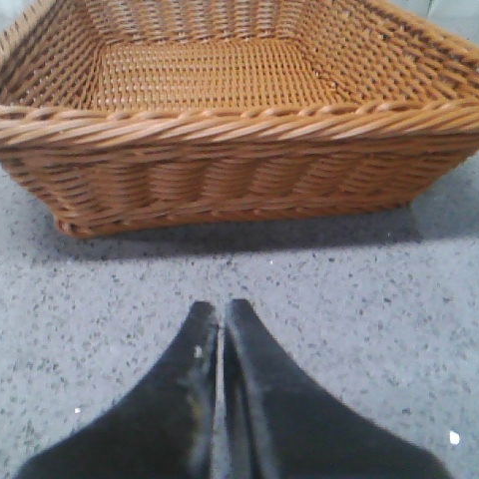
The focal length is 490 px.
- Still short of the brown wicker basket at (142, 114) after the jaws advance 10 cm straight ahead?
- no
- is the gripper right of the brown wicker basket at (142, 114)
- yes
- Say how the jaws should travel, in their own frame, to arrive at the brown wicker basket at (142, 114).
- left by 2.6 cm; up by 4.6 cm; forward by 7.8 cm
